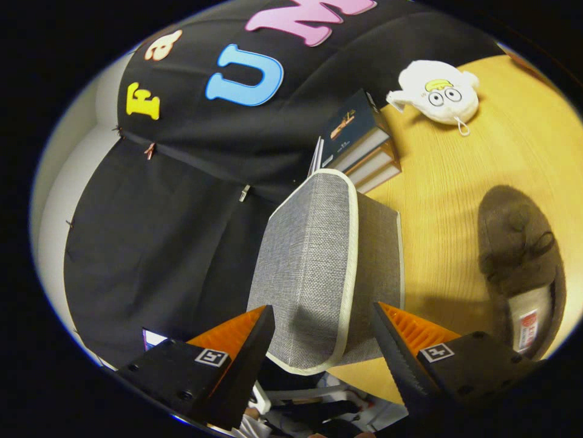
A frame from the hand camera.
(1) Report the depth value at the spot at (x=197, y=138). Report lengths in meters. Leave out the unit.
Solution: 0.89
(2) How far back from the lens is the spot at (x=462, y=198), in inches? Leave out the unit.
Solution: 8
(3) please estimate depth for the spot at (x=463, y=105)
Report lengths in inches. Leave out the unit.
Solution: 7
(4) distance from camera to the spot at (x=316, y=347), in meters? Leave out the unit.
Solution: 0.14
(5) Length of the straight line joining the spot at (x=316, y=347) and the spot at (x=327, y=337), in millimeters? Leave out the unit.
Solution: 15
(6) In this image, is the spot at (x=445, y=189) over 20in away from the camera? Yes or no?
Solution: no
